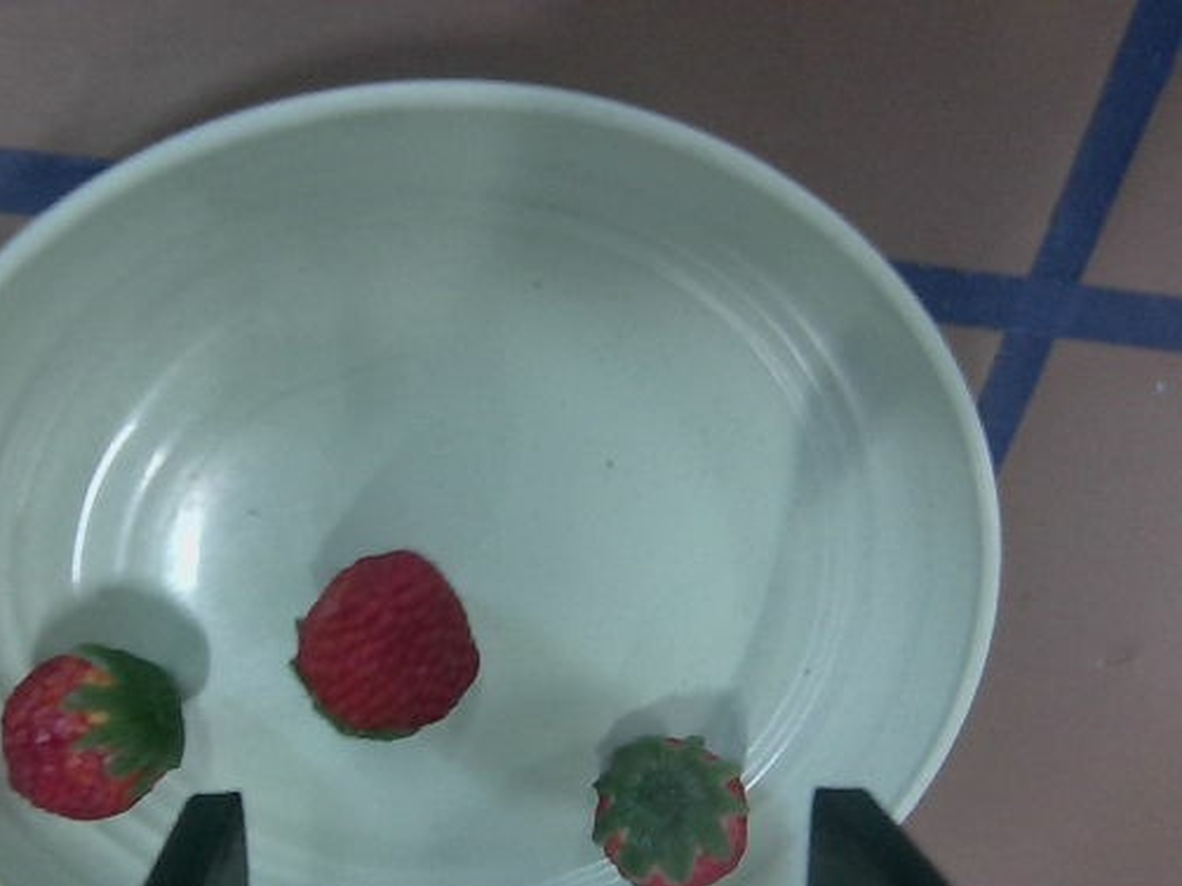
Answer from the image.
Q1. The strawberry seen at 92,729 less wide than 13 millimetres? Answer yes or no.
A1. no

Q2. I'd like to know the distance between the strawberry seen at 92,729 and the plate seen at 527,334. Give it in mm. No need to be exact. Spell it out.
A2. one hundred millimetres

